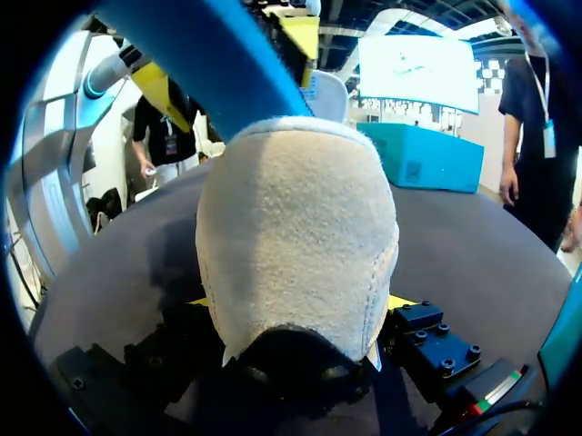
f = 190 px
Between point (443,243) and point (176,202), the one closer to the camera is point (443,243).
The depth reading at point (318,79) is 11 cm.
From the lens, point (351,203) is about 5 cm away.
